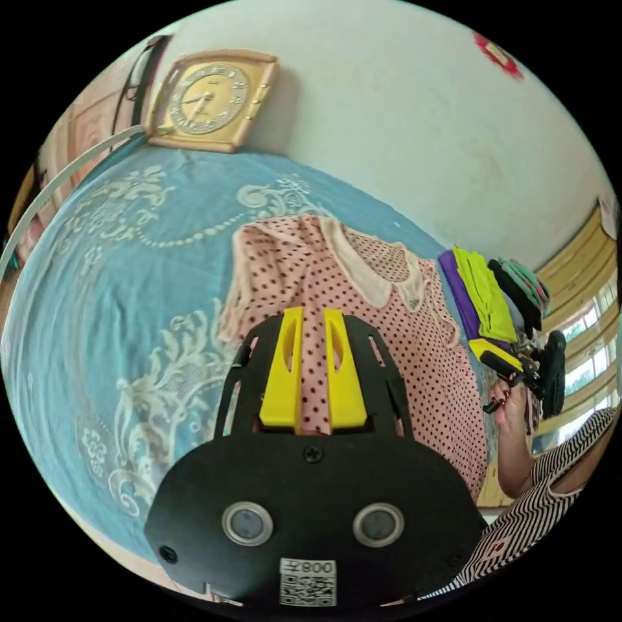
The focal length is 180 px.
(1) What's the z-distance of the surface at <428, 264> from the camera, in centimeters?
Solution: It's about 49.4 centimeters away.
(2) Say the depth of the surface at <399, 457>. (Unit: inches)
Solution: The camera is 1.7 inches from the surface at <399, 457>.
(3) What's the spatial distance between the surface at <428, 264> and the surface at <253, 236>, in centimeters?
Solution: Close to 51.9 centimeters.
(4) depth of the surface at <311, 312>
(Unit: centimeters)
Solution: I'd estimate 25.7 centimeters.
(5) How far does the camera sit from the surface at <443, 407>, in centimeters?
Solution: 27.6 centimeters from the camera.
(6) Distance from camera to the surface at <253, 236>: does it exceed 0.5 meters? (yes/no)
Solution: No
